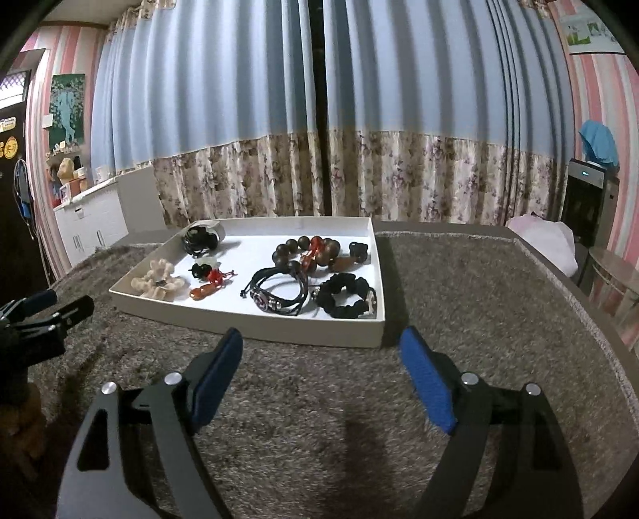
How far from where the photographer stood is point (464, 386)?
0.213ft

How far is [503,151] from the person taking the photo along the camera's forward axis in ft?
3.749

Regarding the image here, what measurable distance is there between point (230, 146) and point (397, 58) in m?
1.164

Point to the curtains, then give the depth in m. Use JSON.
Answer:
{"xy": [339, 119], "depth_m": 1.237}

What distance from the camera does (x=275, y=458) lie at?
0.119 metres

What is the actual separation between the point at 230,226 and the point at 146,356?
289 mm

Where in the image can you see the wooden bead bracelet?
(305, 253)

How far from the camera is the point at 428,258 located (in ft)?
1.101

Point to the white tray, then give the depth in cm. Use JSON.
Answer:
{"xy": [247, 325], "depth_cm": 20.6}

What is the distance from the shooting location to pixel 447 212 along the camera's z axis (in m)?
1.475

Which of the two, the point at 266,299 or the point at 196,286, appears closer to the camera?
the point at 266,299

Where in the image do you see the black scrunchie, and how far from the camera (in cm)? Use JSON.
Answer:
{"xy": [345, 295], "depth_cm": 26.8}

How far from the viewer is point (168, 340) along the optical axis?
209 millimetres

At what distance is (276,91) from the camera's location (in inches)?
46.69

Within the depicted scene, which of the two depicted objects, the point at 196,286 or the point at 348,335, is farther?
the point at 196,286

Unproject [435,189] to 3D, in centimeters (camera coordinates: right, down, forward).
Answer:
(71.8, -46.5, 138.4)

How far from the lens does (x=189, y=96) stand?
3.931 ft

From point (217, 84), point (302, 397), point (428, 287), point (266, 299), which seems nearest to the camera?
point (302, 397)

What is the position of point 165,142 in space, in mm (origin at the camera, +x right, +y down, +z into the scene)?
(-1077, -837, 1317)

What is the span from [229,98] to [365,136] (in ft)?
2.871

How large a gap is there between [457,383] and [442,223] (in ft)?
1.576
